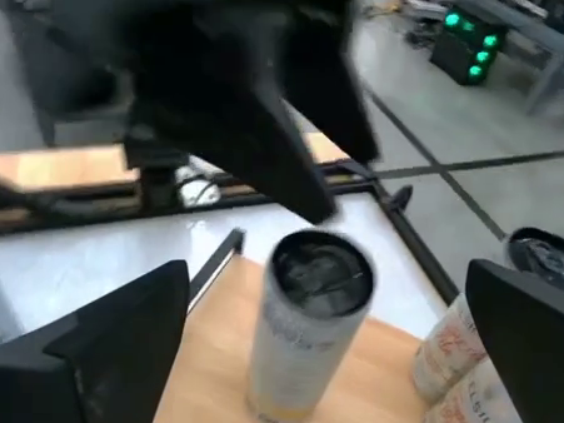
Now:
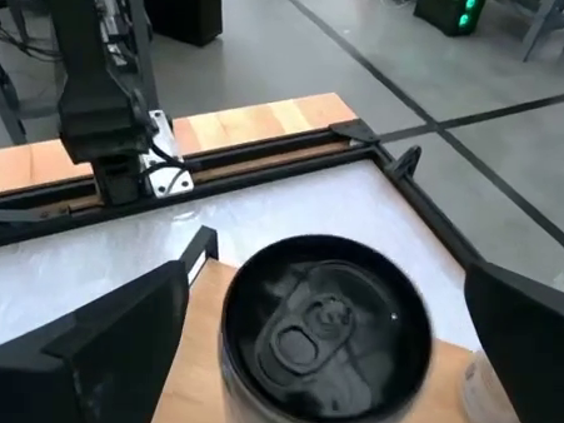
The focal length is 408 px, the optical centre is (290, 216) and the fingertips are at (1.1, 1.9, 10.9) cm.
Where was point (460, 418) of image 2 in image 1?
[410, 385]
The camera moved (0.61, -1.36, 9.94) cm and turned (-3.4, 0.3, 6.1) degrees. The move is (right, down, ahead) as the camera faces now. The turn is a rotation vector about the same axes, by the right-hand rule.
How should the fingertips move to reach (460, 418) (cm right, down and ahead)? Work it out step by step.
In image 1: (410, 385)
Lens distortion: small
Corrected for the turn = (410, 385) rotated by (3.4, -0.3, -6.1) degrees = (421, 344)
Shift in y = 344 - 418 = -74 px
Pixels from centre = 344 - 216 = 128 px
Depth = (focal length * move down - pixels from centre * move ahead) / shift = (408 * (-1.36) - 128 * 9.94) / (-74) = (-554.88 - 1272.32) / (-74) = -1827.2 / (-74) = 24.7 cm
Right of the camera ~ 10.4 cm
Down from the camera ~ 12.5 cm
From the fingertips = (right, down, depth) - fingertips = (10.4, 12.5, 24.7) - (1.1, 1.9, 10.9) = (9.3, 10.6, 13.8) cm
Between the fingers? no
